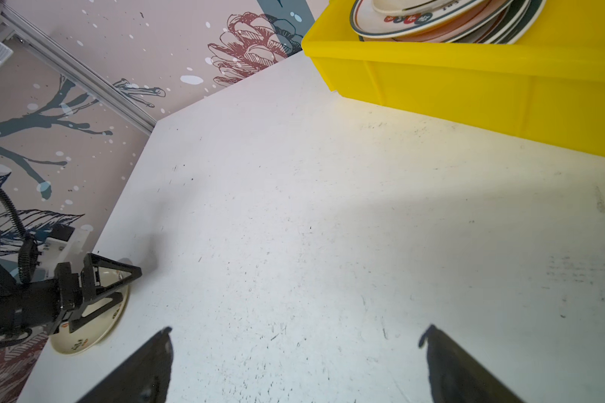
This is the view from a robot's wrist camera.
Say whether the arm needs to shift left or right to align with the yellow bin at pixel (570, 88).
Right.
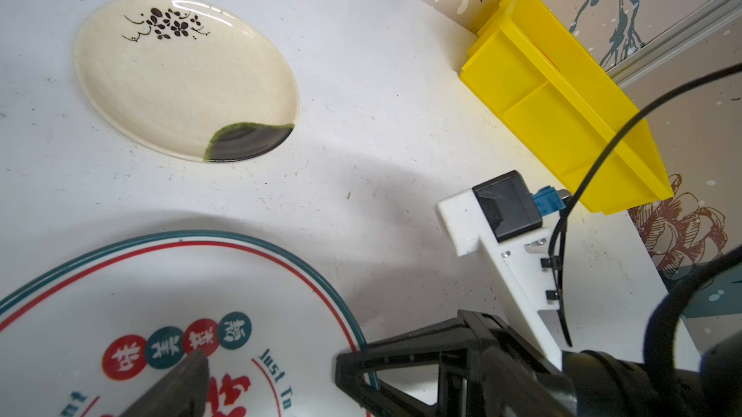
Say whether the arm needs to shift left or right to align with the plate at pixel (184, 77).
Left.
